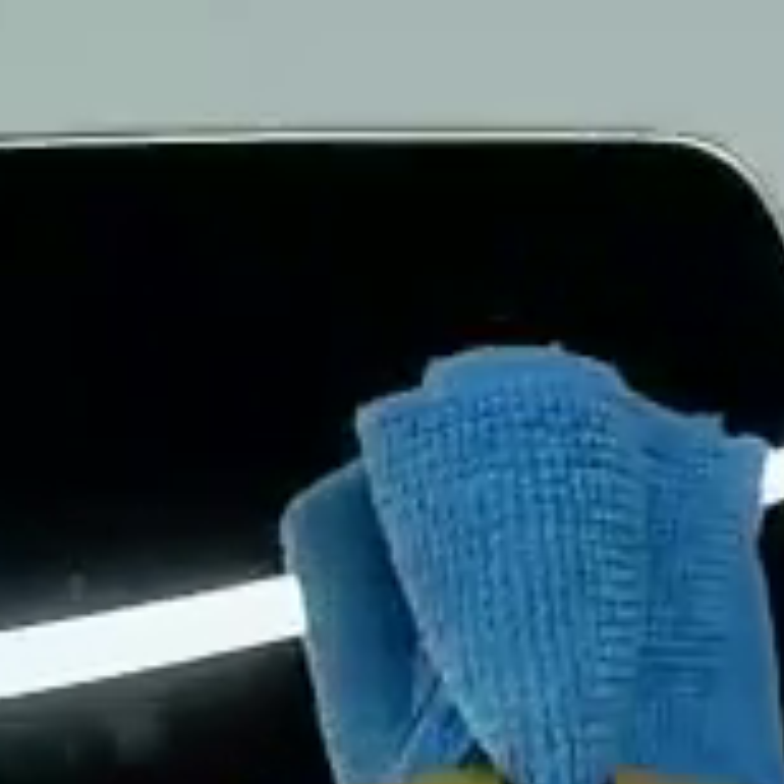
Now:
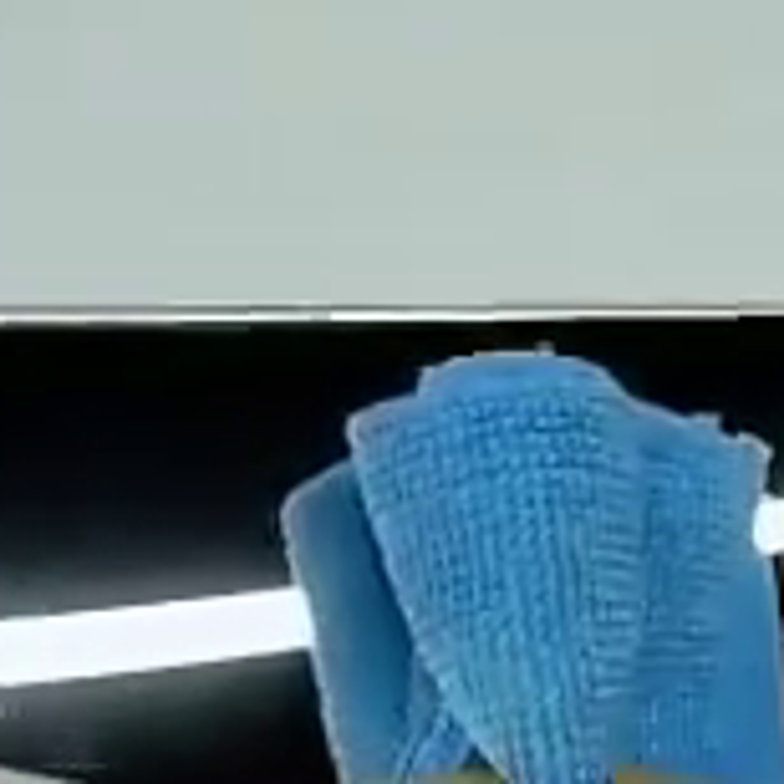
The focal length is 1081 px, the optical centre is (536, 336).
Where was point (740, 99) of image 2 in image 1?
out of view
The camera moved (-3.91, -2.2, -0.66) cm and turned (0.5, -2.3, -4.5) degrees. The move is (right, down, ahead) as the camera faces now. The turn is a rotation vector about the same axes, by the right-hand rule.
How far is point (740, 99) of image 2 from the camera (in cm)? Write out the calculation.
Same point in image 1: out of view, so can't triangulate
Depth by eye ≈ 22.5 cm
